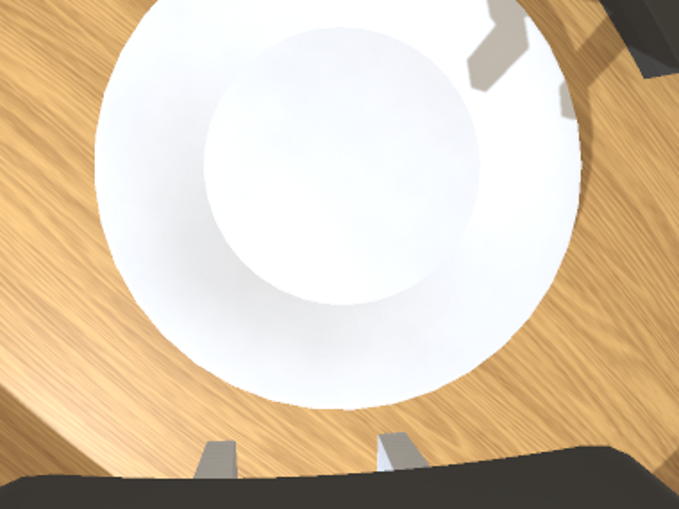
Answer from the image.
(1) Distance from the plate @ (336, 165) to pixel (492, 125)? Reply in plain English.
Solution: distance from pixel (492, 125) to the plate @ (336, 165) is roughly 8.0 cm
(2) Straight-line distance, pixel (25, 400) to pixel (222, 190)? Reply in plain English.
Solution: The segment joining pixel (25, 400) and pixel (222, 190) has a length of 16.5 cm.
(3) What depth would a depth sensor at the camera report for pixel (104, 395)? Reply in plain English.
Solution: The camera sees pixel (104, 395) at a depth of 27.9 cm.
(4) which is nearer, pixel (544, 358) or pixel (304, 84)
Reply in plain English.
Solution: Depth-wise, of pixel (544, 358) and pixel (304, 84), the nearer is pixel (304, 84).
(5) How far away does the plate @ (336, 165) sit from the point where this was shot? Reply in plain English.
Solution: The plate @ (336, 165) has a depth from the camera of 26.8 cm.
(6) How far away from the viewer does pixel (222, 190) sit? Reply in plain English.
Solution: Measured from the camera, pixel (222, 190) is 26.4 cm away.
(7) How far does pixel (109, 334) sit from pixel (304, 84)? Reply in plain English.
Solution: Measured in 3D, the distance from pixel (304, 84) to pixel (109, 334) is 16.1 cm.
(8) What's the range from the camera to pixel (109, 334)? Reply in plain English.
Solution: From the viewpoint of this photo, pixel (109, 334) is 27.4 cm away.
